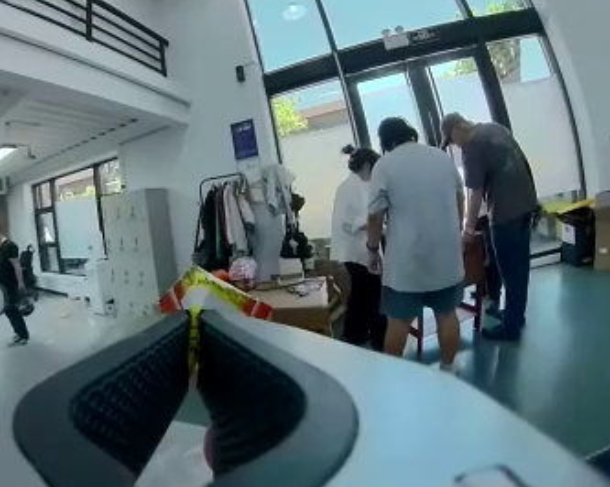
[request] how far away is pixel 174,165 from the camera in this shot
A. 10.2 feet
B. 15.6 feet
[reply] A
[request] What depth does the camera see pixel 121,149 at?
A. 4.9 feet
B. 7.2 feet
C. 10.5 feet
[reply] C
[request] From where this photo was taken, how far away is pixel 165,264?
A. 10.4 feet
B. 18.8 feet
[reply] A
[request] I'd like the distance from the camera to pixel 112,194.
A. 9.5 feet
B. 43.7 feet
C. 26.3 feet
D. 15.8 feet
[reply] A
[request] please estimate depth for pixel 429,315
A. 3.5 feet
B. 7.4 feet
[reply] B
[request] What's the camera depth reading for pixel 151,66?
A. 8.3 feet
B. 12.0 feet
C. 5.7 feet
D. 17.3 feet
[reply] A
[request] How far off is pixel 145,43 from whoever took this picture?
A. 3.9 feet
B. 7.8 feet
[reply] B
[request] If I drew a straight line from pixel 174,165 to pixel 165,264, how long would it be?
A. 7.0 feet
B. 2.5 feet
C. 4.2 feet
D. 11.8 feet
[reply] C
